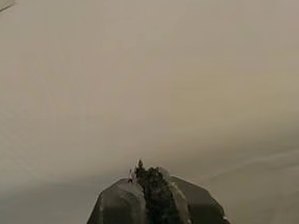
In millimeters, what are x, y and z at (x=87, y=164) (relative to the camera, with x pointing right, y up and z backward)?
(-22, -18, -145)

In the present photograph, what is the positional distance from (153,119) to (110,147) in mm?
18

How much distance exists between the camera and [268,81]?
15.7 cm

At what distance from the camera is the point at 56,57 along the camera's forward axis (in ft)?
0.52

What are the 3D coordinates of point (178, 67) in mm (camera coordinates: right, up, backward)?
(10, 16, -158)

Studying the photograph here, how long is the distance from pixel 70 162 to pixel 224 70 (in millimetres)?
64

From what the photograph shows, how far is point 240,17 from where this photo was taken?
169mm

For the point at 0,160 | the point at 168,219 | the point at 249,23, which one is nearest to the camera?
the point at 168,219

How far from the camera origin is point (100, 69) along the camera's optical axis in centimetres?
15.6

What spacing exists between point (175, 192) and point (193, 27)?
0.318 ft

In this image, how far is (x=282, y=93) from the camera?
0.514ft

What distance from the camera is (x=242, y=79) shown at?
15.7 cm

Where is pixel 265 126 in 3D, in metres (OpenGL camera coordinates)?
(0.040, -0.006, -0.155)

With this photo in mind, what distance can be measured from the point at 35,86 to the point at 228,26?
75mm

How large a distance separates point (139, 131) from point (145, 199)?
6.8 centimetres

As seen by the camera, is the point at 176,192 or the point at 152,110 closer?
the point at 176,192

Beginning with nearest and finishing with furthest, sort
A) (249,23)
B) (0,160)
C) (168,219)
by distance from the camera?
(168,219), (0,160), (249,23)

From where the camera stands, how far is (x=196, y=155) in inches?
6.03

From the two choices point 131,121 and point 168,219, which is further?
point 131,121

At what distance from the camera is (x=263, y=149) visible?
0.16 meters

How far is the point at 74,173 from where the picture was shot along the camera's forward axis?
0.14 meters
